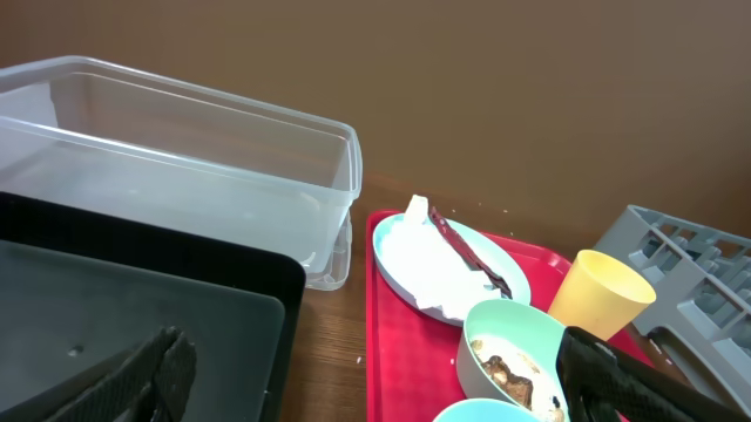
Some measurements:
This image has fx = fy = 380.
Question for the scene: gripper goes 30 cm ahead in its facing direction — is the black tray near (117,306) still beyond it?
no
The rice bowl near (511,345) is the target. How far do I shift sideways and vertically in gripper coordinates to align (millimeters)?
To line the gripper up with the rice bowl near (511,345) in its own frame, it should move 123 mm right and 189 mm down.
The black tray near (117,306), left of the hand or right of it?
The black tray near (117,306)? left.
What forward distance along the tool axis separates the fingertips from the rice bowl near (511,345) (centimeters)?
Roughly 18.7 cm.
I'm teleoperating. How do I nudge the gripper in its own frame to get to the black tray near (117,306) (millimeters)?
Go 189 mm left, 112 mm down and 146 mm forward.
